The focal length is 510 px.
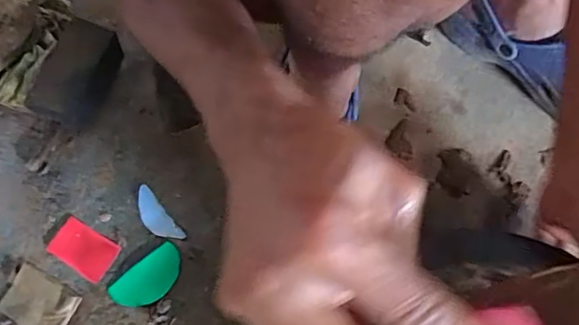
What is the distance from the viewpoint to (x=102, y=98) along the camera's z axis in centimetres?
61.1

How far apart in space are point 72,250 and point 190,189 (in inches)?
5.72

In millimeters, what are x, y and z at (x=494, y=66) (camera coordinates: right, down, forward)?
(247, -115, 616)

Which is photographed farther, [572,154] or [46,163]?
[46,163]

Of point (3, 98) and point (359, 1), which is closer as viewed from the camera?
point (359, 1)

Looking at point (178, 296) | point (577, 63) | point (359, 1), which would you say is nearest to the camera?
point (359, 1)

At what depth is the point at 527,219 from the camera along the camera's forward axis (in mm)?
567

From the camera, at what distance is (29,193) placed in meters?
0.59

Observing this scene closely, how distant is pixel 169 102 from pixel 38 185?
17.9cm

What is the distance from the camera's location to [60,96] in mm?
568

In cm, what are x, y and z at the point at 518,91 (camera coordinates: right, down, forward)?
(27.2, -8.5, 61.0)

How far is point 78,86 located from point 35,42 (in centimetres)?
9.4

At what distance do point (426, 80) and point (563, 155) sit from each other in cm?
22.5

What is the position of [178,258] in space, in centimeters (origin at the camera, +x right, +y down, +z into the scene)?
(-12.3, 10.8, 56.5)

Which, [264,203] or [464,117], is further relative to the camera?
[464,117]

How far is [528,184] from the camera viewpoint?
0.58 meters

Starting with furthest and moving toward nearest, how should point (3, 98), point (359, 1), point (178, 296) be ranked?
1. point (3, 98)
2. point (178, 296)
3. point (359, 1)

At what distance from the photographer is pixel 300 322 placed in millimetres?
187

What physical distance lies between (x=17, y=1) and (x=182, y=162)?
0.891 feet

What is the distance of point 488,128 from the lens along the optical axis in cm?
60.5

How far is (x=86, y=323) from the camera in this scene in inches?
21.53

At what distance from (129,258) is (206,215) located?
97mm

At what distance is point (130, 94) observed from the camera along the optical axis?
61.7 cm
